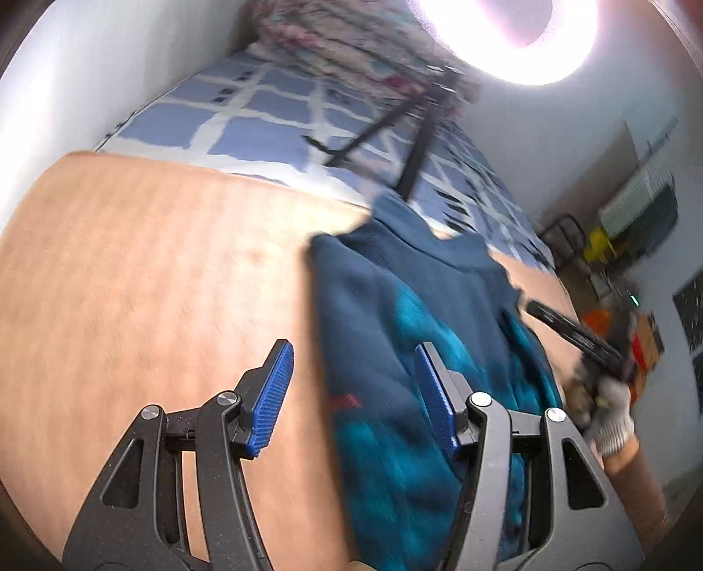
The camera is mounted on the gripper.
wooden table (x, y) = column 145, row 272
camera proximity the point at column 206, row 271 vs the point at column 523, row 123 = The point at column 206, row 271.
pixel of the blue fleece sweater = column 395, row 316
